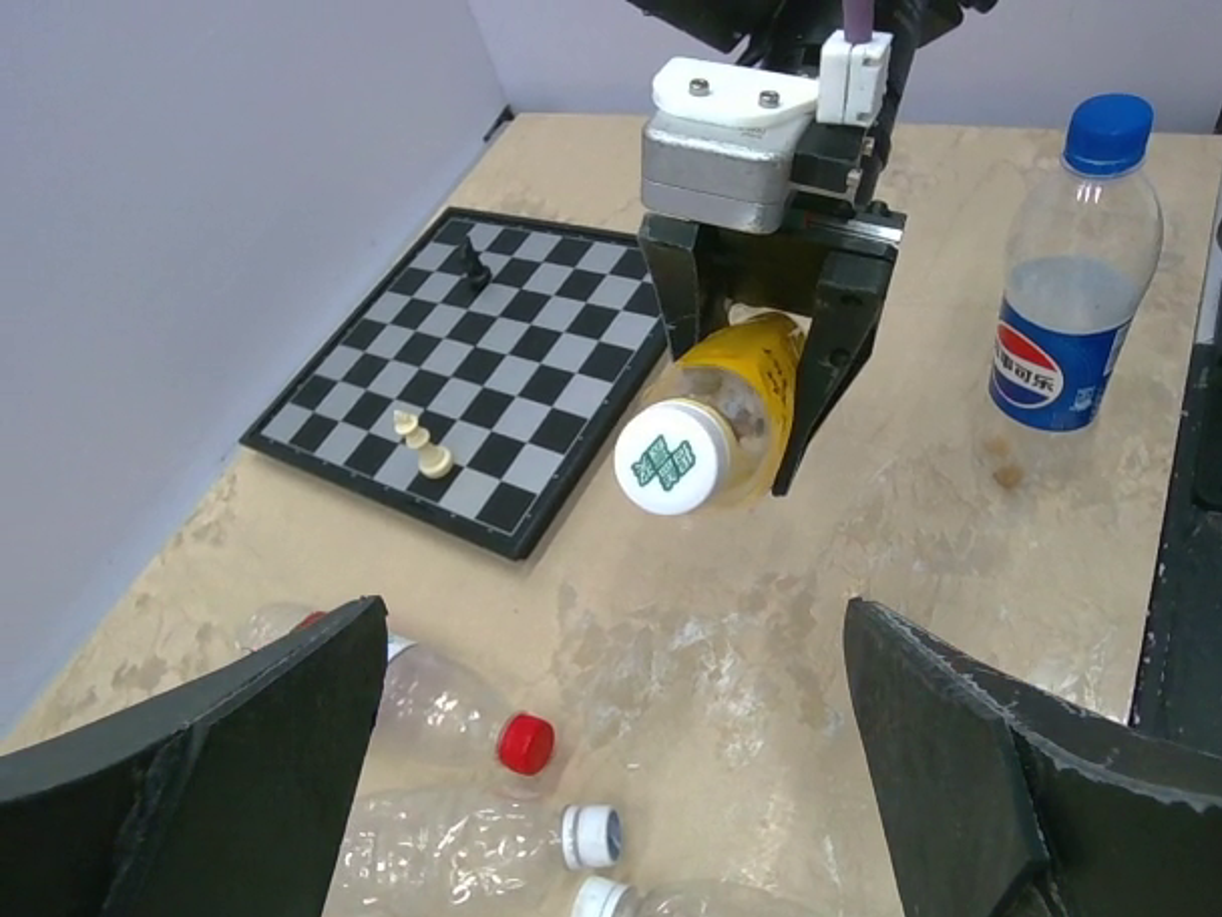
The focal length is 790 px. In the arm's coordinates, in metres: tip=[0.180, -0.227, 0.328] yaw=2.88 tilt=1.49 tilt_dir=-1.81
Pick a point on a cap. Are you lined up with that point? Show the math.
Cap: at (672, 455)
Spot straight below the gripper: (802, 901)
Gap right in the image ≈ 0.005 m (measured parallel to the ground, though from here the point appears left of the landing spot)
Gap up in the image ≈ 0.063 m
Image right, in the arm's axes = (cos(yaw), sin(yaw)) = (cos(2.88), sin(2.88)) = (-0.966, 0.259)
Image up, in the arm's axes = (-sin(yaw), cos(yaw)) = (-0.259, -0.966)
Move = gap right × image right + gap up × image up = 0.005 × (-0.966, 0.259) + 0.063 × (-0.259, -0.966) = (-0.021, -0.060) m
New position = tip + move = (0.180, -0.227) + (-0.021, -0.060) = (0.159, -0.287) m
Distance to move = √((-0.021)² + (-0.060)²) = 0.064 m
Lined up (within 0.02 m)? 0.064 ≥ 0.02, so no
